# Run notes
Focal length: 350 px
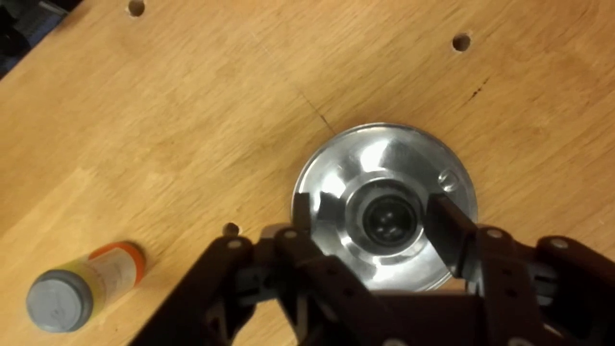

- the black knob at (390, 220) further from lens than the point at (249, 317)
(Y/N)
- Y
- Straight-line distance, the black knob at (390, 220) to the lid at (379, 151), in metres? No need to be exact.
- ~0.03 m
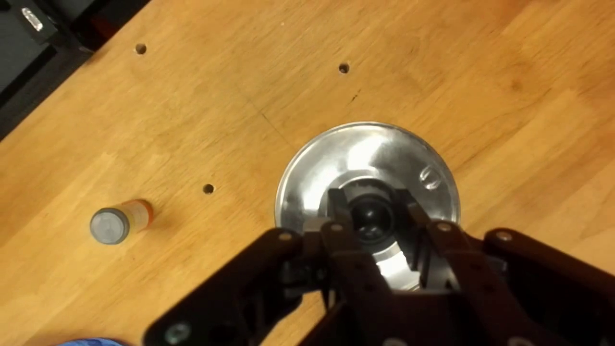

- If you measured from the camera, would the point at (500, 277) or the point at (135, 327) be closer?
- the point at (500, 277)
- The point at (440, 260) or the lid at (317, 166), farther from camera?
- the lid at (317, 166)
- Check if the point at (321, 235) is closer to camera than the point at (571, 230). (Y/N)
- Y
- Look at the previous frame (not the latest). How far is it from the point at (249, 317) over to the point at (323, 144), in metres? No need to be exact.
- ~0.10 m
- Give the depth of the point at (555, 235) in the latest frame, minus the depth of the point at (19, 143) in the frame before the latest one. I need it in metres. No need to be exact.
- 0.11 m
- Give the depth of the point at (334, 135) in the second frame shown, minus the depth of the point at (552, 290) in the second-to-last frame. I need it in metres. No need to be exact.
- 0.07 m
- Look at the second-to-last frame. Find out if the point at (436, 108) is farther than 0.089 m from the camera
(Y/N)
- Y
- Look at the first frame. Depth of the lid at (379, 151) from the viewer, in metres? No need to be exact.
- ~0.18 m
